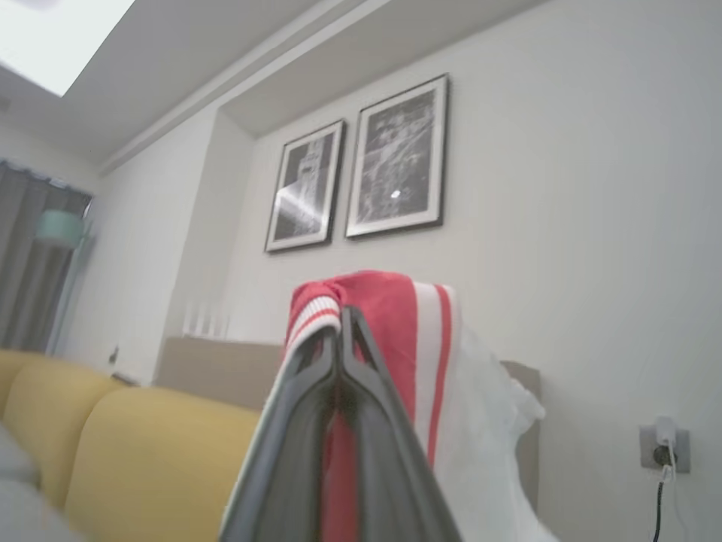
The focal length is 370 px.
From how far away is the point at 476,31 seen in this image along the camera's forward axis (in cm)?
141.6

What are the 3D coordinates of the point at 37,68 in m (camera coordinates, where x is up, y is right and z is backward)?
(1.377, -2.186, -2.297)

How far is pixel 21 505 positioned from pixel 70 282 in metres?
2.565

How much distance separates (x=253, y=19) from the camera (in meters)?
1.853

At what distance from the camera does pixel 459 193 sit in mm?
1247

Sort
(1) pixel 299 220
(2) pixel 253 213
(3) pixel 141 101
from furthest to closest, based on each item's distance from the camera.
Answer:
1. (3) pixel 141 101
2. (2) pixel 253 213
3. (1) pixel 299 220

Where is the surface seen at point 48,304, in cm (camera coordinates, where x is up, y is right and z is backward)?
(-25.5, -241.8, -261.8)

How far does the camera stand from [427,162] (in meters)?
1.325

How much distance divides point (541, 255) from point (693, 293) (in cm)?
33.1

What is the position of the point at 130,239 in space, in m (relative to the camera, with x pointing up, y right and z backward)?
(0.195, -1.388, -2.117)

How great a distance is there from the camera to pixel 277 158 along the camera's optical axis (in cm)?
192.4

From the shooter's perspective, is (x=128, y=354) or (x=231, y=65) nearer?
(x=128, y=354)

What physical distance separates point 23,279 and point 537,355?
3.330 meters

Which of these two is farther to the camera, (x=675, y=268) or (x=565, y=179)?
(x=565, y=179)

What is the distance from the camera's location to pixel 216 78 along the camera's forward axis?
201.3 cm

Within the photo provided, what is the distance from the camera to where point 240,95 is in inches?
73.91

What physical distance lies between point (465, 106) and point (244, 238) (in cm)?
118.1

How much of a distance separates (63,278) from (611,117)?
3489 mm

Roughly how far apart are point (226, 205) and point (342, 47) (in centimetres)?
91.8

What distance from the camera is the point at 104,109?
2649 mm

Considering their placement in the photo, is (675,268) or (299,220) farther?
(299,220)

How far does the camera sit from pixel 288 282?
5.149ft

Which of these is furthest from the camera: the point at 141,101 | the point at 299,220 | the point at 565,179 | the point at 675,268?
the point at 141,101
